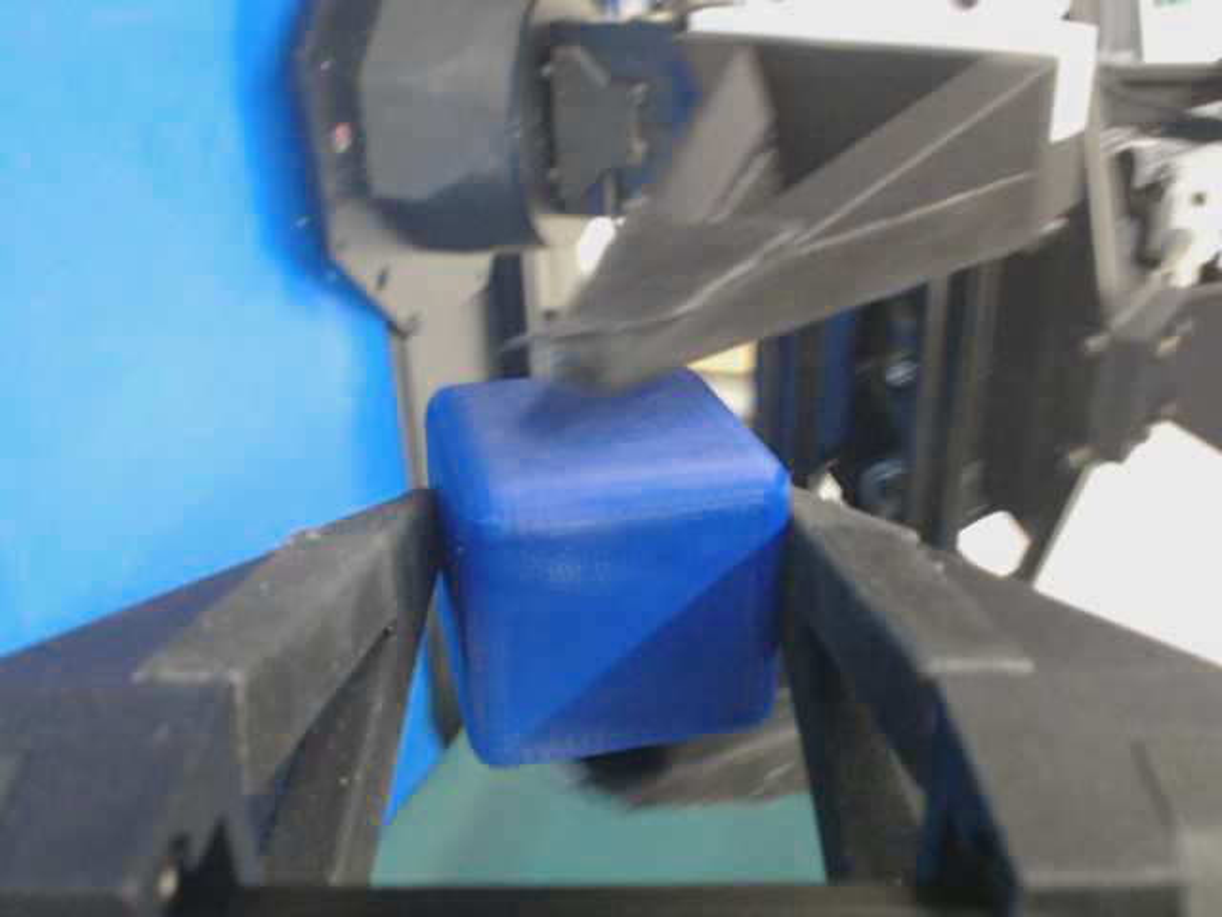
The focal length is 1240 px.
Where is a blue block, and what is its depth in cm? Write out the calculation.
Pixel: (613, 524)
Opposite edges: (446, 579), (779, 546)
Size in pixels = √((779 - 446)² + (579 - 546)²) = 335 px
Real size ≈ 3.7 cm
Distance from the camera = focal length × real size / size in pixels = 1240 × 3.7 / 335 = 13.7 cm
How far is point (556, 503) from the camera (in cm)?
13.1
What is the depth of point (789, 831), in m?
0.705
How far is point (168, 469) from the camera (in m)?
0.479
